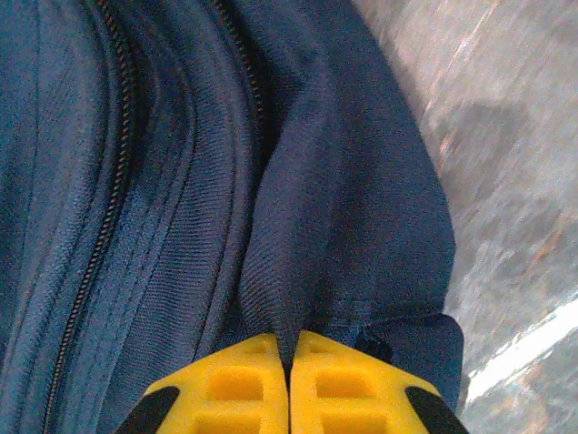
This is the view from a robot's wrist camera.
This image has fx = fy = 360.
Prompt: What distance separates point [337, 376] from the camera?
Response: 7.1 cm

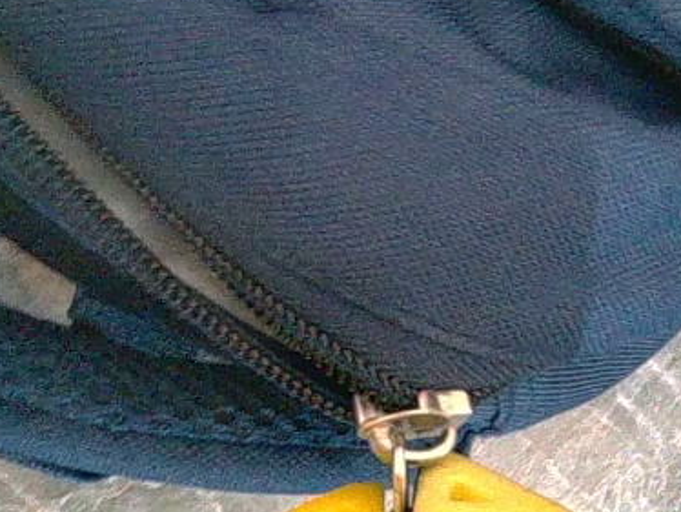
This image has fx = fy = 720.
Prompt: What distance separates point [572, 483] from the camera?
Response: 17.8 cm

